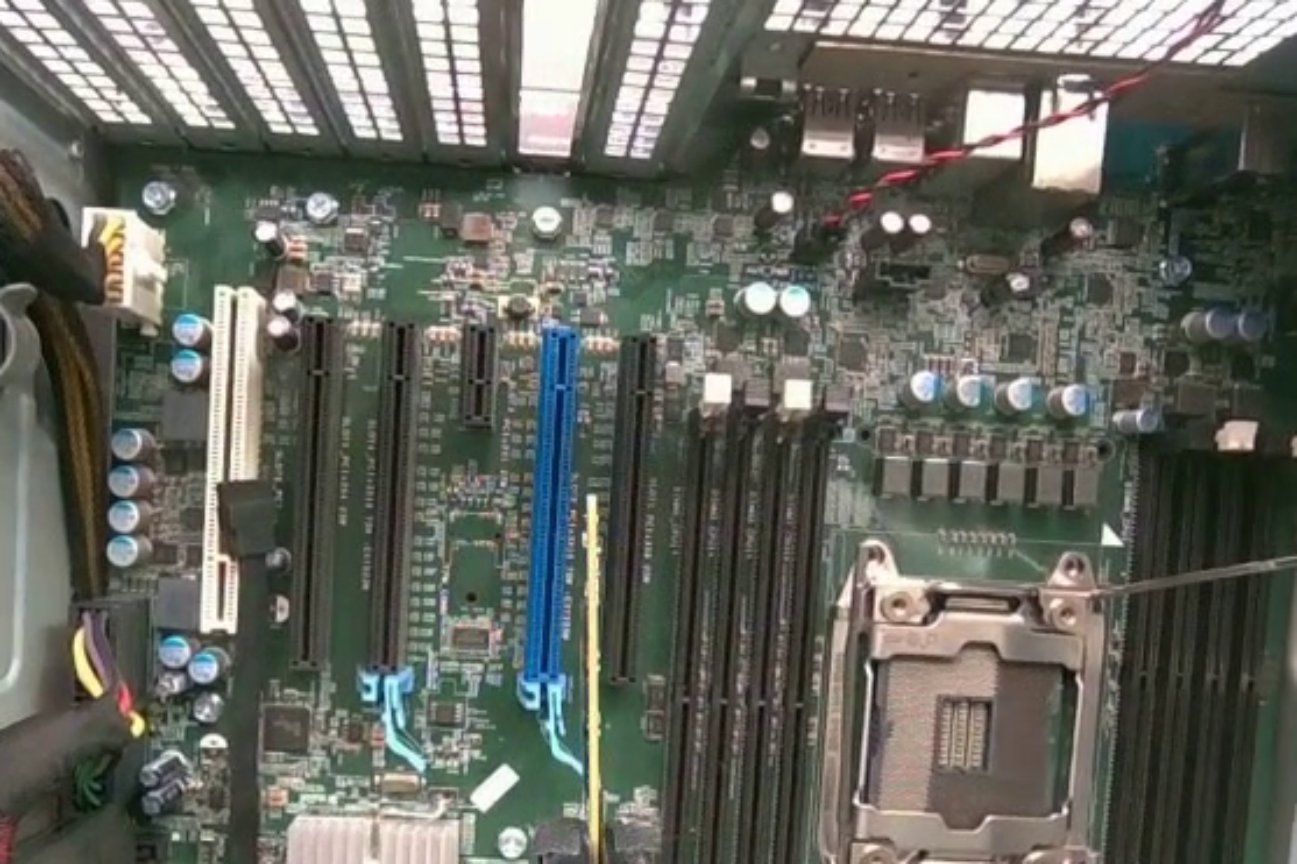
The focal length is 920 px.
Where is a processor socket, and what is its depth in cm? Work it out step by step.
Pixel: (962, 683)
Edge pixels: (825, 724), (1093, 738)
Apparent span = sqrt((1093 - 825)^2 + (738 - 724)^2) = 268 px
Real span: about 7.5 cm
Depth = focal length * real span / apparent span = 920 * 7.5 / 268 = 25.7 cm
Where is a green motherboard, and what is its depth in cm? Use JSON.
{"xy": [855, 455], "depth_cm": 24.6}
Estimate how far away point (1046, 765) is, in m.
0.249
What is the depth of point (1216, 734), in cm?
25.2
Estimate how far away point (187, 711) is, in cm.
24.2
